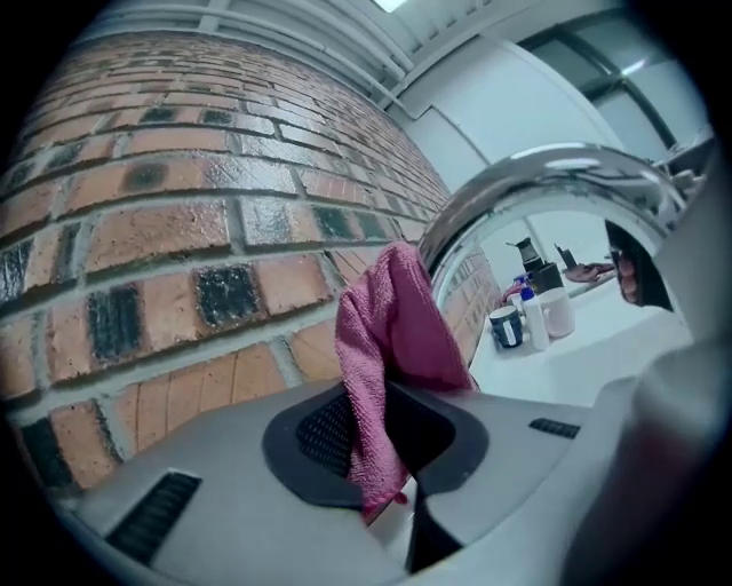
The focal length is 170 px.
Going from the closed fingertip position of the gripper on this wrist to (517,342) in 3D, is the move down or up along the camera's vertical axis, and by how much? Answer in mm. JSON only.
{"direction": "down", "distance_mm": 75}

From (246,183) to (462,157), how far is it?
1601 mm

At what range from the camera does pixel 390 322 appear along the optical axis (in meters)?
0.10

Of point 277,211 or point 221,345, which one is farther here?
point 277,211

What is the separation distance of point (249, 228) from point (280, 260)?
0.124 feet

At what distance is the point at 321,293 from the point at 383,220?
0.18 metres

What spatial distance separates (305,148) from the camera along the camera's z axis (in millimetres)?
205

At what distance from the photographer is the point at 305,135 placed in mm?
217

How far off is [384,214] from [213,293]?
264mm

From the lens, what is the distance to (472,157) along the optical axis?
3.343ft

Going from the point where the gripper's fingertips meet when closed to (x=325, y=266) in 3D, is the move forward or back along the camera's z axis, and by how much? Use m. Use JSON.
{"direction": "forward", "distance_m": 0.051}

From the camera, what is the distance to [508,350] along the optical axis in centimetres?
34.6

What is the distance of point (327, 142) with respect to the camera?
0.25 m

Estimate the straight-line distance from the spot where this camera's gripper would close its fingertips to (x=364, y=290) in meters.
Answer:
0.06

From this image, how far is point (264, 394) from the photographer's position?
0.299 ft

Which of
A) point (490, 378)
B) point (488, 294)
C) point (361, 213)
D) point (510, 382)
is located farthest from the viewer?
point (488, 294)

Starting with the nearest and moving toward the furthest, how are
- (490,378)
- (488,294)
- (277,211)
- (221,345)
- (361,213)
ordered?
1. (221,345)
2. (277,211)
3. (361,213)
4. (490,378)
5. (488,294)

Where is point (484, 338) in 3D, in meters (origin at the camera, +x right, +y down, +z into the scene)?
(0.297, 0.121, 0.382)

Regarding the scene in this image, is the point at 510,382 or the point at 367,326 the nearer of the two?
the point at 367,326

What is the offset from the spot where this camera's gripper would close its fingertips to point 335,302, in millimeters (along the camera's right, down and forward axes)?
(-37, -42, 44)

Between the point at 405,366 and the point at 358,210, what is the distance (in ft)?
0.70

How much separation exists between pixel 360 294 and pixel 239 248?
9.9 cm

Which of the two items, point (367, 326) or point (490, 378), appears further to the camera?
point (490, 378)

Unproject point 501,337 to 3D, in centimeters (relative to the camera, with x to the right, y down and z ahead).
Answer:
(33.0, 11.5, 35.5)

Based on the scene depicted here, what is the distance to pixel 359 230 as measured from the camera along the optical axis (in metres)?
0.21

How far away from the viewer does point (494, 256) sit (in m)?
1.12

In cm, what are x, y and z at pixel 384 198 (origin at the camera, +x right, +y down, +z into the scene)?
(3.3, -17.6, 30.5)
